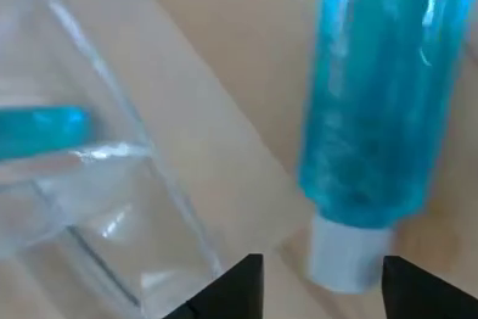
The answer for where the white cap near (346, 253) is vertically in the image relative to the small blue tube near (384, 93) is down.
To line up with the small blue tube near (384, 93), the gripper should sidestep right.
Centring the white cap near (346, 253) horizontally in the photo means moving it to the left.
